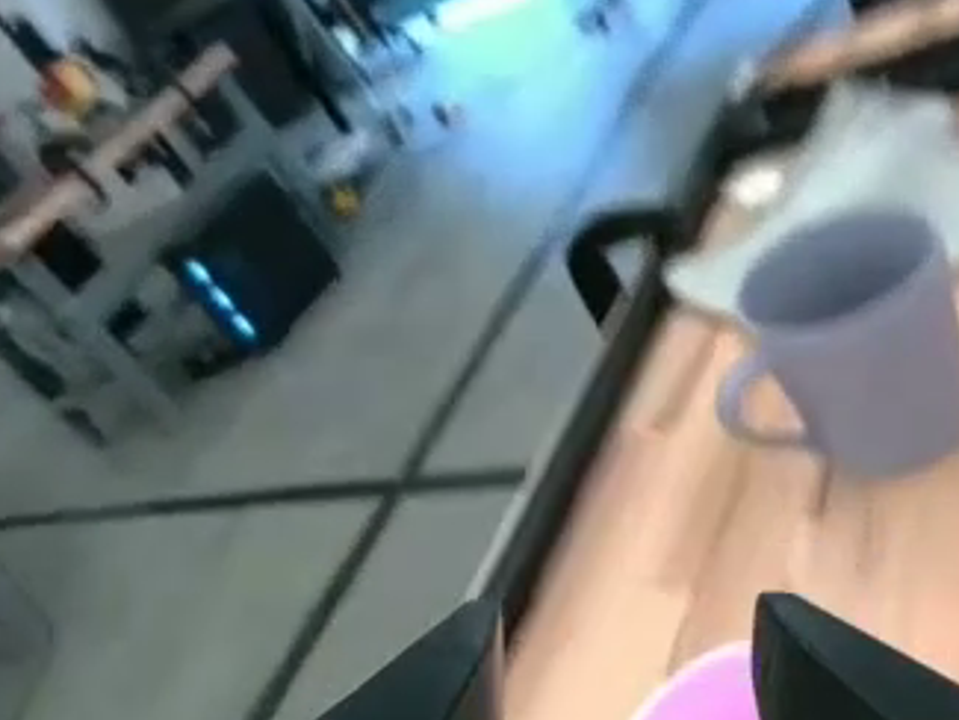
Q: Seen from the camera, does reaching the handle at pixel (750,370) from its left put the hand between the mug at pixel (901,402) and the handle?
A: no
Q: A crop window is centered on the handle. To re-center it on the mug, which way should it slide, left or right?
A: right
